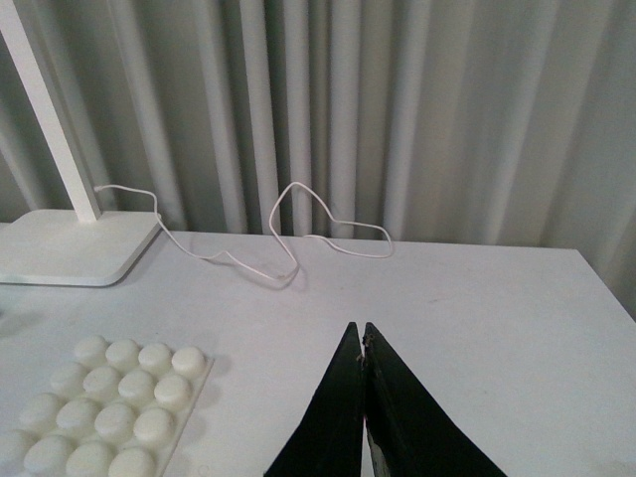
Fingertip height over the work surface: 215 millimetres
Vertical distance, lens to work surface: 287 millimetres
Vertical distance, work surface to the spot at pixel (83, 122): 146 millimetres
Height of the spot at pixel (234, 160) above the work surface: 98 millimetres
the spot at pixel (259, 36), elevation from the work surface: 254 millimetres
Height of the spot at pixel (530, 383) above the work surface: 0 millimetres
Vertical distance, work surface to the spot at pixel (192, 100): 174 millimetres
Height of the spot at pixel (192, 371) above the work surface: 16 millimetres
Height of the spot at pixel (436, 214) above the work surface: 22 millimetres
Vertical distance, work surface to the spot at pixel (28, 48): 246 millimetres
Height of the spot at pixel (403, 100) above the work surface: 185 millimetres
